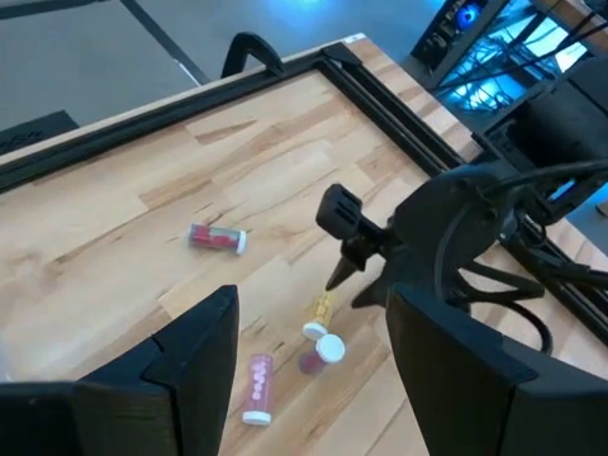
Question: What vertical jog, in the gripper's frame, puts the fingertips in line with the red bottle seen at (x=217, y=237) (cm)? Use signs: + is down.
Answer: 11.0

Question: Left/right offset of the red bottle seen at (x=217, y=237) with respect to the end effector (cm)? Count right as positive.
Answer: -7.7

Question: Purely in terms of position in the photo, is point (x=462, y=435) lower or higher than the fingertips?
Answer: lower

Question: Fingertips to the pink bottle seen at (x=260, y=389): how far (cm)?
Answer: 32.5

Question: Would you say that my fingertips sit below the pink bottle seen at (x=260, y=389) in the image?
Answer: no

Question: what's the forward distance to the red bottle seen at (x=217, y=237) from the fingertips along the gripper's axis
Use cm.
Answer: 34.1

